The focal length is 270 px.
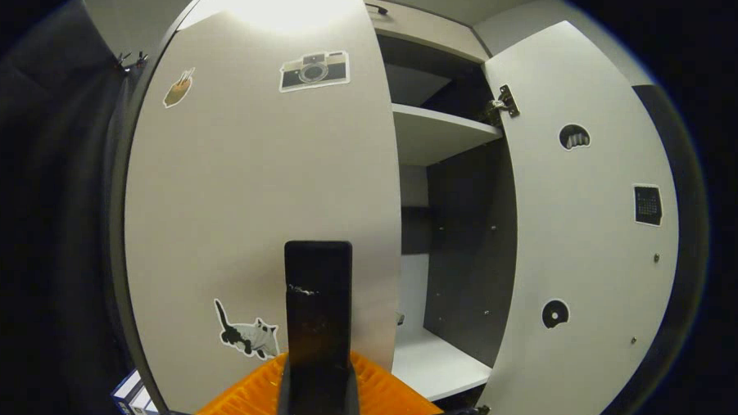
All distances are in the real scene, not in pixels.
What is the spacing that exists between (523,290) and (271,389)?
348 millimetres

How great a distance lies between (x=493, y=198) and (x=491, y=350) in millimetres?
285

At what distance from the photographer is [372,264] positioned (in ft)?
0.474

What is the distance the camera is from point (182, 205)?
15.7cm

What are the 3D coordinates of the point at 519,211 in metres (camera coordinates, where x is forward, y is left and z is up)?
(0.329, -0.216, 0.002)

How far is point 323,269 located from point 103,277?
77.5cm

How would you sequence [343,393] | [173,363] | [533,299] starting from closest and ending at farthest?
[343,393]
[173,363]
[533,299]

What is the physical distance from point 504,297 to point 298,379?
35.8 cm

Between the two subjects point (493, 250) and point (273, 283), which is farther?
point (493, 250)

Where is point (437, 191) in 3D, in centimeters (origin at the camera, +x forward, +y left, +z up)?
(55.2, -14.9, 4.0)

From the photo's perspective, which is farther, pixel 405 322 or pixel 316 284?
pixel 405 322

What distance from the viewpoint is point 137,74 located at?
53.7 centimetres

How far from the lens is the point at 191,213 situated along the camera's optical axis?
0.156 meters

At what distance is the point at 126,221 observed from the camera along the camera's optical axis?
15.6 centimetres

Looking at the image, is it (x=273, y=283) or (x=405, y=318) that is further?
(x=405, y=318)

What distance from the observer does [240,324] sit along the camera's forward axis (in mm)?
143

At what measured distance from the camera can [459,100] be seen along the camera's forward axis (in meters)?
0.440

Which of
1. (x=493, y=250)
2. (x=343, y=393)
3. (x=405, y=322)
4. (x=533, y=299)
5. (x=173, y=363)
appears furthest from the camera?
(x=405, y=322)

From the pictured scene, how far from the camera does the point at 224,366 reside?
0.138 meters

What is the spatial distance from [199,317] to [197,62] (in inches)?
10.58

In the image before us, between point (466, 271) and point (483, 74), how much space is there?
0.398m

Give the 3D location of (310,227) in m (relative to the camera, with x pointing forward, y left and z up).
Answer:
(0.151, 0.035, -0.013)

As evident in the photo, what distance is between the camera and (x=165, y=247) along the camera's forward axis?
153 mm
